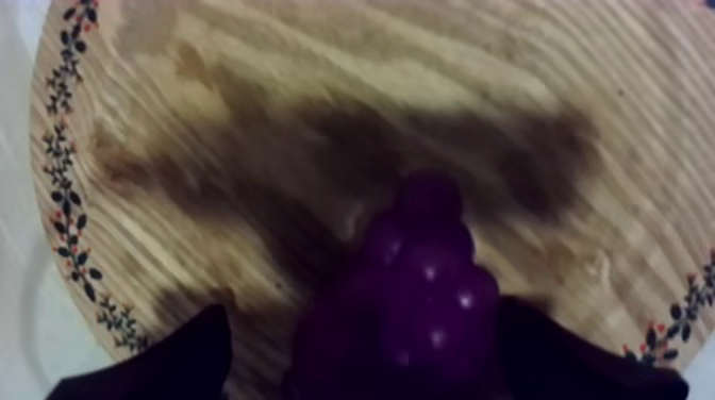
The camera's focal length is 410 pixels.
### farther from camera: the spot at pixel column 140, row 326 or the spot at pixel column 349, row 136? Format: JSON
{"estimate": "spot at pixel column 140, row 326"}

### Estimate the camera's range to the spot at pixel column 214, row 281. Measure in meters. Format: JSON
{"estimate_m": 0.163}

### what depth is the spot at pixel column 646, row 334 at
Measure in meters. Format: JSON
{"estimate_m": 0.134}

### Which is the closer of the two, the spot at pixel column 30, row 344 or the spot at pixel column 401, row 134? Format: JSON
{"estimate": "spot at pixel column 401, row 134"}

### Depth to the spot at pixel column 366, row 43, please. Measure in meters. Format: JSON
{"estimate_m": 0.131}

